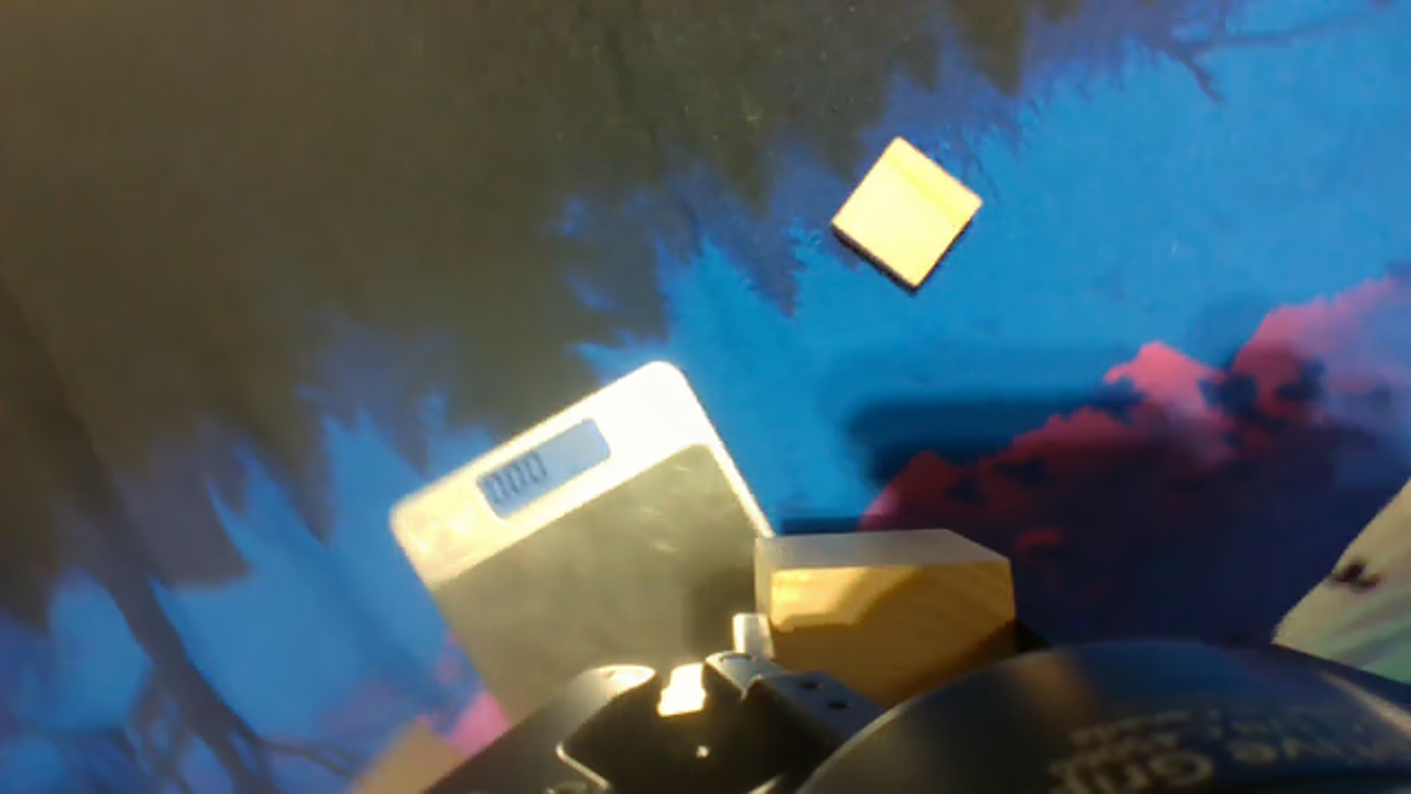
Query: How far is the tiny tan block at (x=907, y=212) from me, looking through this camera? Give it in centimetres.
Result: 27.7 centimetres
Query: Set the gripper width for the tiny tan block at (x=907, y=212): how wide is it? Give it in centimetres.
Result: 3.1 centimetres
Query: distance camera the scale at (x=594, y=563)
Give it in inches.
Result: 12.3 inches
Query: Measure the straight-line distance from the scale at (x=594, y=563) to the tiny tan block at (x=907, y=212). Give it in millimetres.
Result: 142 millimetres
